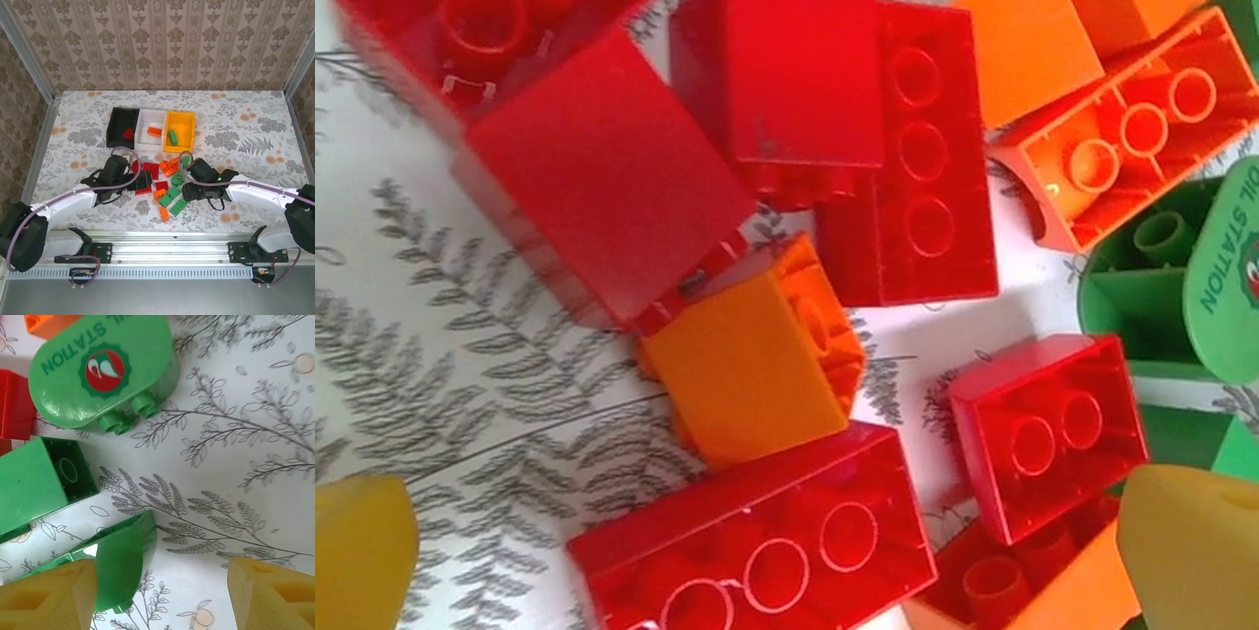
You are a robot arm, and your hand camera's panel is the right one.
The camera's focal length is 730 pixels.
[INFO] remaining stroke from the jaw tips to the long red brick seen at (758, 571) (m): 0.022
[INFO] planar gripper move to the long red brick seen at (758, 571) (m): 0.001 left, 0.039 down
